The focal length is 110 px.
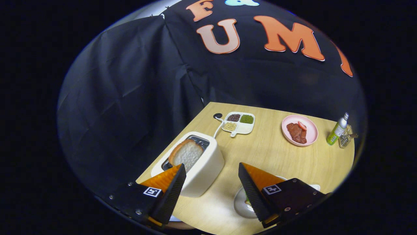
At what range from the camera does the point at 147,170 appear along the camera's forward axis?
40.8 centimetres

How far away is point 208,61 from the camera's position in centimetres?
72.8

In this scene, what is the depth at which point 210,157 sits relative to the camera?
256 millimetres

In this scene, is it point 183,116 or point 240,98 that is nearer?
point 240,98

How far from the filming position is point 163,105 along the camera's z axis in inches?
32.72

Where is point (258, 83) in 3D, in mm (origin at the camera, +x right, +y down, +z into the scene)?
(314, -291, 629)

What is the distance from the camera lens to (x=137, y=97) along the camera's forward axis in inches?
24.77

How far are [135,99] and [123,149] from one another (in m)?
0.45

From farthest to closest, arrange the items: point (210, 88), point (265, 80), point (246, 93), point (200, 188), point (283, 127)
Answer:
point (210, 88) > point (246, 93) > point (265, 80) > point (283, 127) > point (200, 188)

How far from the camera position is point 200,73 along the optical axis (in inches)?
33.86

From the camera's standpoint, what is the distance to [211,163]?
266mm

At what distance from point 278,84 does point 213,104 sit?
501 mm

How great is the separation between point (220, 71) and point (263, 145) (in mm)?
670

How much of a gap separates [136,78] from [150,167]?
0.69 meters

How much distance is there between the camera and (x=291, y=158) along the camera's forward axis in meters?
0.31

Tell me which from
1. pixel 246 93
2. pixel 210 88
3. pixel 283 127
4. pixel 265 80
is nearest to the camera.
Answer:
pixel 283 127

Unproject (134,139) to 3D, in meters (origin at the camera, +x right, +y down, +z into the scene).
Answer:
(-0.587, 0.162, 0.652)

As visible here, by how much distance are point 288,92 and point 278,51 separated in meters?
0.30

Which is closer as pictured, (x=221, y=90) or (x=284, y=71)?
(x=284, y=71)

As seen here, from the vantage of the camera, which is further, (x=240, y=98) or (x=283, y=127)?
(x=240, y=98)

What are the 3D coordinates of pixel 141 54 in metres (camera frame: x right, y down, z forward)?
(-0.540, -0.585, 0.526)

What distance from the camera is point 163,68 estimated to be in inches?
28.65

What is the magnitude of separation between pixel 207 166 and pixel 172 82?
83.5cm
